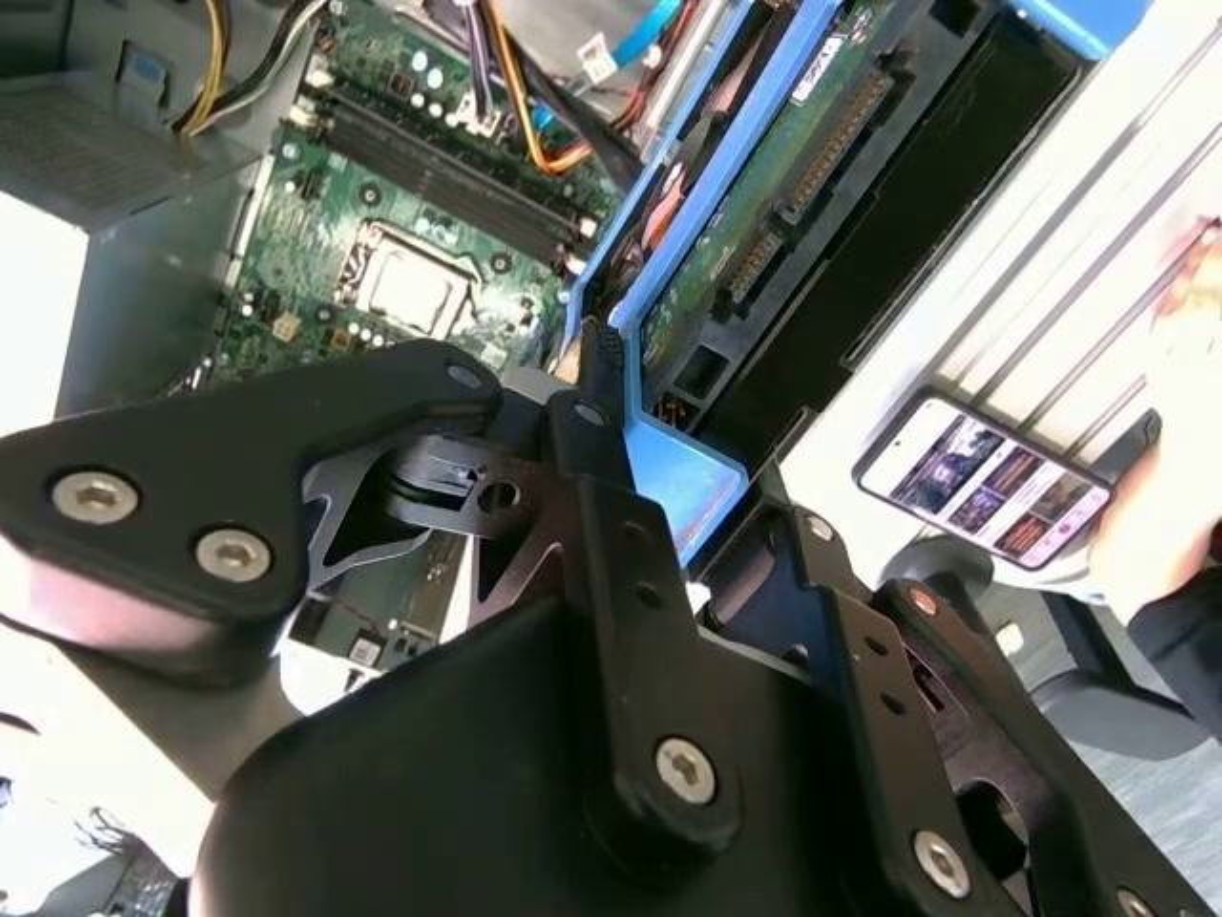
A gripper closing on the phone @ (944, 463) needs an opening of about 0.076 metres.
